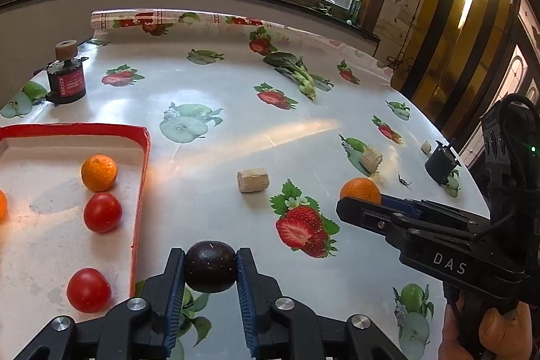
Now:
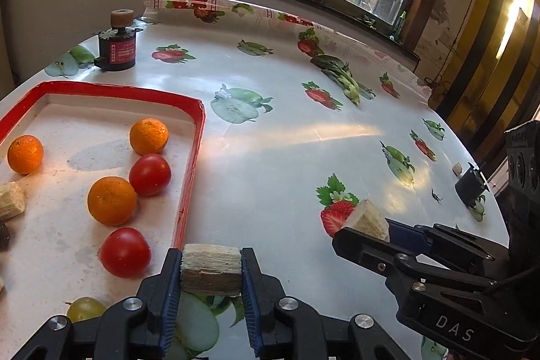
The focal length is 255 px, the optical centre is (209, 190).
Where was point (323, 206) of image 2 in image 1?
[278, 216]
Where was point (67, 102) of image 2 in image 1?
[24, 144]
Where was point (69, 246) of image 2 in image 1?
[41, 288]
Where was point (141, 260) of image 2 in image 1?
[102, 296]
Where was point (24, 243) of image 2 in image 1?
[3, 289]
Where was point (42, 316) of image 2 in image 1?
hidden
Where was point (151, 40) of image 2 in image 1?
[101, 63]
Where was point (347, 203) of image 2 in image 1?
[304, 208]
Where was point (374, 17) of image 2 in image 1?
[330, 4]
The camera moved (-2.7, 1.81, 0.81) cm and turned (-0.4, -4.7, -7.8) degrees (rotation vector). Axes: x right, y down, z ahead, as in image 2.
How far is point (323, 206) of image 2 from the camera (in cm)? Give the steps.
In image 1: (278, 216)
Lens distortion: too large to triangulate
Depth ≈ 23.1 cm
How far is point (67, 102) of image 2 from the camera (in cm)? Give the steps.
In image 1: (24, 144)
Lens distortion: too large to triangulate
Depth ≈ 25.8 cm
